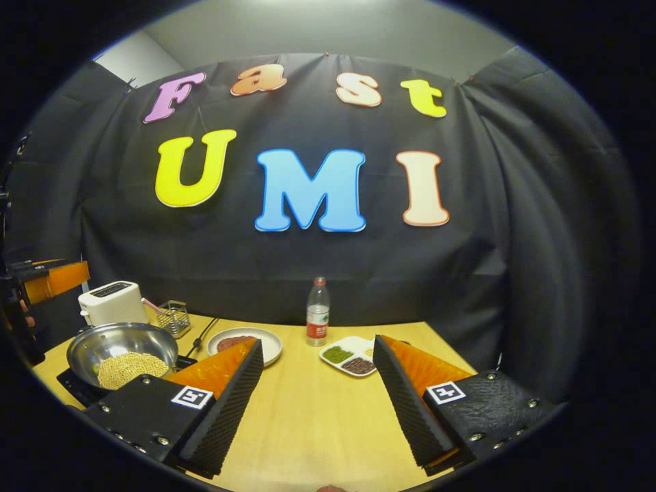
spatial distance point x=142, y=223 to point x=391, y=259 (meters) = 0.834
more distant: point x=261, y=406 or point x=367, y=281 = point x=367, y=281
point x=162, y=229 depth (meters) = 0.563
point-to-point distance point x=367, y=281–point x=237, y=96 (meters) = 0.859
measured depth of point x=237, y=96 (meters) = 0.564
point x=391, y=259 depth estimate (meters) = 0.621
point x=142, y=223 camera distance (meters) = 0.546
